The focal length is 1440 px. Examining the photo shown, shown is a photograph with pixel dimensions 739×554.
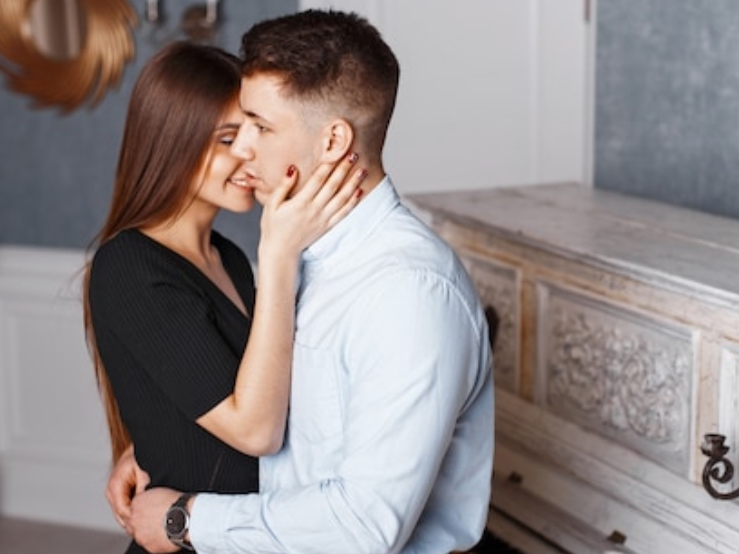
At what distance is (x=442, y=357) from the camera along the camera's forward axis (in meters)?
1.70

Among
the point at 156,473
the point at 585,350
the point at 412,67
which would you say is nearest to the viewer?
the point at 156,473

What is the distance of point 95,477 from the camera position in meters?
5.04

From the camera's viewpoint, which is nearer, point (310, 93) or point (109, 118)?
point (310, 93)

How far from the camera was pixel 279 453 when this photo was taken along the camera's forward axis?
6.45 ft

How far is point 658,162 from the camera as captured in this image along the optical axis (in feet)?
11.0

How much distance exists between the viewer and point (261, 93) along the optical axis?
5.90 ft

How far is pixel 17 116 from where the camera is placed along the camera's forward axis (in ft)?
16.4

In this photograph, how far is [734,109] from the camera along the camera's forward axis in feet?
10.2

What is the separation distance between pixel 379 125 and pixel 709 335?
2.53ft

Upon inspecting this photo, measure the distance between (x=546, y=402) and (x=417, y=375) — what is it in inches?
46.8

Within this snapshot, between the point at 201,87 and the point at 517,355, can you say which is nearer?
the point at 201,87

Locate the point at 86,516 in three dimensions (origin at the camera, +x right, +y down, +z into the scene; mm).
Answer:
(-1002, 849, 5071)

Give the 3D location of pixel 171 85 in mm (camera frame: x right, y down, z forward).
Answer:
(-307, -296, 2223)

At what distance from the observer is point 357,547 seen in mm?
1735

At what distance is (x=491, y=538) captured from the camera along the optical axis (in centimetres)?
284

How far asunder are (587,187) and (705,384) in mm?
1091

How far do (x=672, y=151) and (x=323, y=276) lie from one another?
162 centimetres

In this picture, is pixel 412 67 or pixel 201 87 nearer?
pixel 201 87

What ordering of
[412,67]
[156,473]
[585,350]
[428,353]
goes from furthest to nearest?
[412,67], [585,350], [156,473], [428,353]

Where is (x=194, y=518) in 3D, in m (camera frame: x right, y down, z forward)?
(-0.23, 0.32, 1.89)

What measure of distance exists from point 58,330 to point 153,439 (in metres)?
2.97

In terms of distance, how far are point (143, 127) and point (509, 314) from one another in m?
0.96
